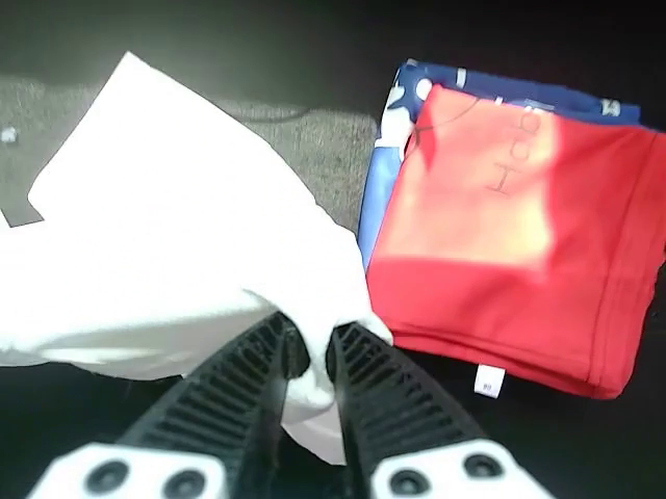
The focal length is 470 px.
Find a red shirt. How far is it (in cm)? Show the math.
Location: (516, 260)
Opposite edges: (488, 364), (555, 115)
Size in the image = sqrt((555 - 488)**2 + (364 - 115)**2) = 258 px
Actual size ~ 14.8 cm
Depth = focal length * actual size / size in the image = 470 * 14.8 / 258 = 27.0 cm
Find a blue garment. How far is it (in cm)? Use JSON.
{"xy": [414, 80], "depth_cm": 29.1}
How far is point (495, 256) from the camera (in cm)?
26.1
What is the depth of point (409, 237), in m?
0.266
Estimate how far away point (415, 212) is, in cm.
26.8
